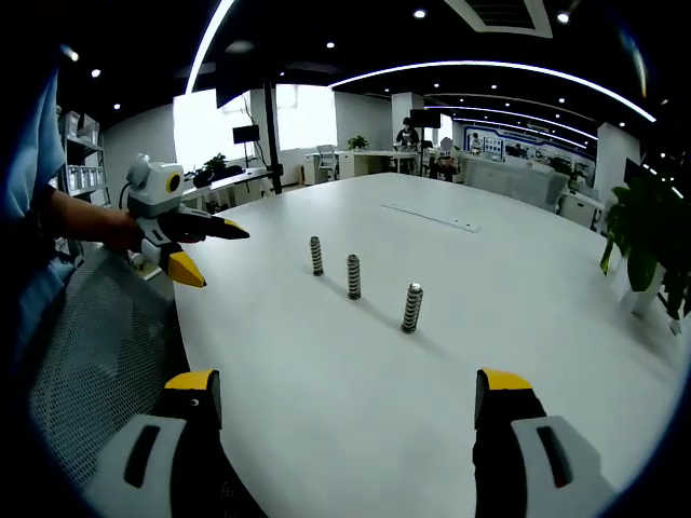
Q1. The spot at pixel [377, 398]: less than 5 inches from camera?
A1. nope

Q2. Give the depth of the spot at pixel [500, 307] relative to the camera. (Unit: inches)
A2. I'd estimate 10.0 inches.

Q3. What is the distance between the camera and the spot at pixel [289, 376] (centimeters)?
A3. Depth: 19.2 centimeters.

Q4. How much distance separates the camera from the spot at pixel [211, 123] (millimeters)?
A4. Roughly 3069 millimeters.

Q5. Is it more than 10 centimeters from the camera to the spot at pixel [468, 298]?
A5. yep

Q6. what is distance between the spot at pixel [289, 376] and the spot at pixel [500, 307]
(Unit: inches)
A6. Approximately 10.6 inches.

